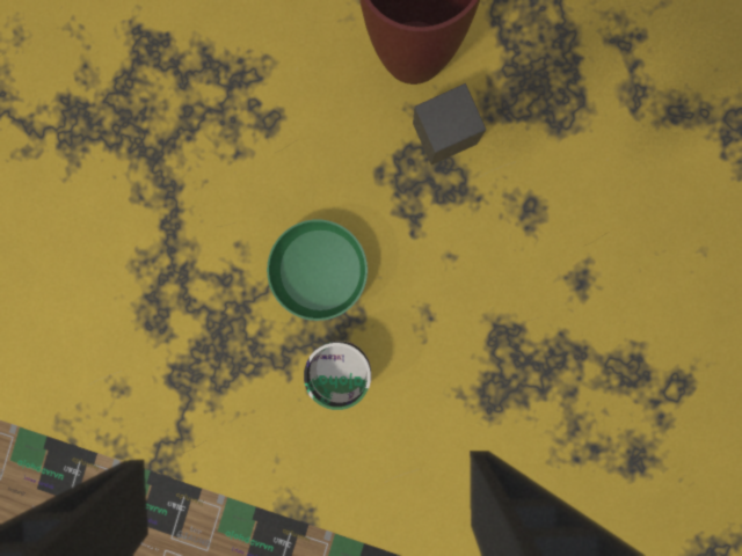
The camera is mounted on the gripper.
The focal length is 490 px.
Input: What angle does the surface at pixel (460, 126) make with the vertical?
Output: 90°
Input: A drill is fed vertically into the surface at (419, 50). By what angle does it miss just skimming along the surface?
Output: 2°
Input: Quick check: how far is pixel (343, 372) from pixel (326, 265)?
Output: 6.8 cm
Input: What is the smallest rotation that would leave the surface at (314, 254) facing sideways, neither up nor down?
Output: 90°
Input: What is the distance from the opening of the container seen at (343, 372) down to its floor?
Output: 2.4 cm
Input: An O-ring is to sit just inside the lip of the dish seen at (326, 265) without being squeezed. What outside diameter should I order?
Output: 5.9 cm
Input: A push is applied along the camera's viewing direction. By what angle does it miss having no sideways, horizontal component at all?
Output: 3°
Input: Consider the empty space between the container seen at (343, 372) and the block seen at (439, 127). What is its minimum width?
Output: 12.0 cm
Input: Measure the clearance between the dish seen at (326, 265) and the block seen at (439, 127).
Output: 6.5 cm
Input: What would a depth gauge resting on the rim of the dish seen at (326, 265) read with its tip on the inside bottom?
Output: 1.3 cm
